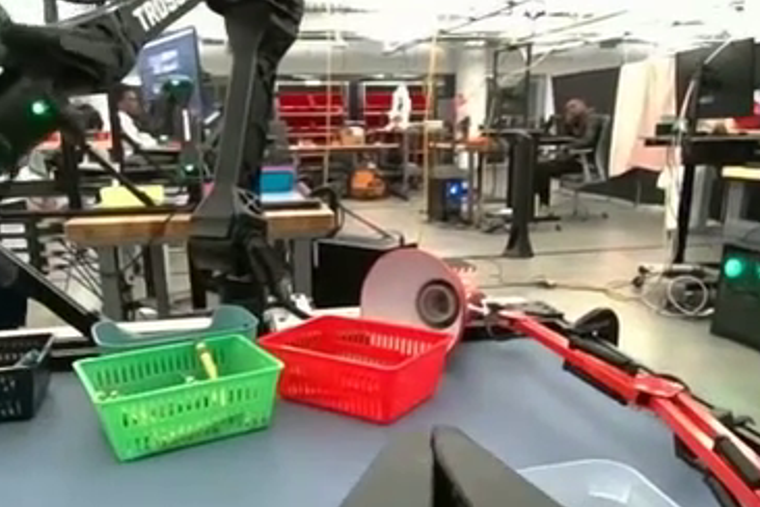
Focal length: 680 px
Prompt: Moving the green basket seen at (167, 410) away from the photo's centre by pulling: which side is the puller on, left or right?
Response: left

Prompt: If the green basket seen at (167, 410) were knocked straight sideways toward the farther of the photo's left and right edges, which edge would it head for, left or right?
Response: right

